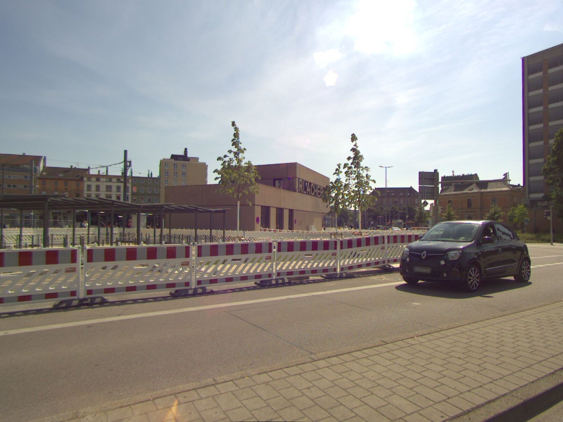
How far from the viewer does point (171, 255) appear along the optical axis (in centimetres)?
737

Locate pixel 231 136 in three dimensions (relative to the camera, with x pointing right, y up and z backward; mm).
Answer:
(-2250, 3153, -15287)

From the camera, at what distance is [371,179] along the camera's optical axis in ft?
57.7

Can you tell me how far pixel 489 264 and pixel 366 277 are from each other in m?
2.77

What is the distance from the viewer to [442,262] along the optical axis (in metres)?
8.19

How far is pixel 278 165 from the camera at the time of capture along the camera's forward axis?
36.1m

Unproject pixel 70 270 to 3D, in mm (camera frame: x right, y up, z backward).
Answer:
(-7319, -1998, -11758)

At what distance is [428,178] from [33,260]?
30402mm

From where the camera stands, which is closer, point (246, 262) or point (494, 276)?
point (494, 276)

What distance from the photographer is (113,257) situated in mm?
6777

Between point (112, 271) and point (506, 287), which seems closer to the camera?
point (506, 287)

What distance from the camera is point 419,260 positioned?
850 cm

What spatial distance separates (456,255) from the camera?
316 inches

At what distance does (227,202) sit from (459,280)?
21.2 m

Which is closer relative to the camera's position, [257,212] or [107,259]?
[107,259]

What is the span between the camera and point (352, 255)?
15.4m

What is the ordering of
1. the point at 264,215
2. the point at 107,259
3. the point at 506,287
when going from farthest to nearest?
the point at 264,215, the point at 506,287, the point at 107,259

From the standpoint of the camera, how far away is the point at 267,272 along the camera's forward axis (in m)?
8.81

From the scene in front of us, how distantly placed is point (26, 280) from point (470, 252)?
10.6 meters

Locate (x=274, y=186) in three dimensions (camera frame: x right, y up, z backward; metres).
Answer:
(-0.64, 2.06, -30.71)

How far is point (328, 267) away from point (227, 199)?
62.5ft

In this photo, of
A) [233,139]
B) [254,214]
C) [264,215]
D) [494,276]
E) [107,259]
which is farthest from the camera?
[264,215]

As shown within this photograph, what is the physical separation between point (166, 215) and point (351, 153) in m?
18.9
